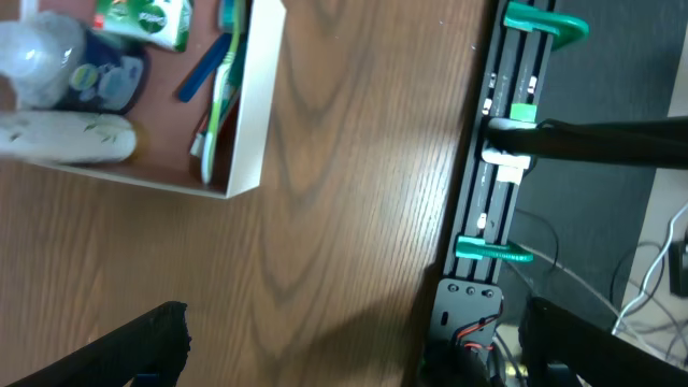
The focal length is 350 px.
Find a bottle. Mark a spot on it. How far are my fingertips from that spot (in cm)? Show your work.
Where the fingertips would meet: at (343, 318), depth ~ 9.5 cm
Bottle: at (68, 138), depth ~ 27.4 cm
Forward = object depth - fingertip depth = 27.4 - 9.5 = 17.9 cm
Right of the fingertips ~ -22.0 cm
Down from the fingertips ~ -7.8 cm
Distance = sqrt(forward**2 + right**2 + down**2) = sqrt(17.9**2 + (-22.0)**2 + (-7.8)**2) = 29.4 cm
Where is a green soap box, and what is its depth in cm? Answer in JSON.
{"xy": [148, 20], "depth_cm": 34.0}
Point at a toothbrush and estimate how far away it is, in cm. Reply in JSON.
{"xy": [209, 155], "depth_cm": 35.5}
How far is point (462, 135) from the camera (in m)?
0.374
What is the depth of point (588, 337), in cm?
6.7
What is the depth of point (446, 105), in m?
0.370
